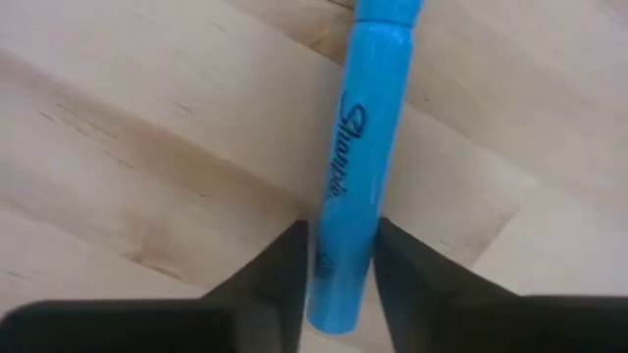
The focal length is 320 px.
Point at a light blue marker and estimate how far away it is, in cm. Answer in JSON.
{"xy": [380, 44], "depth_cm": 7.5}
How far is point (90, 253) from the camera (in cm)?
11.3
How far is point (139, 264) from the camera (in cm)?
11.4
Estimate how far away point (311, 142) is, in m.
0.10
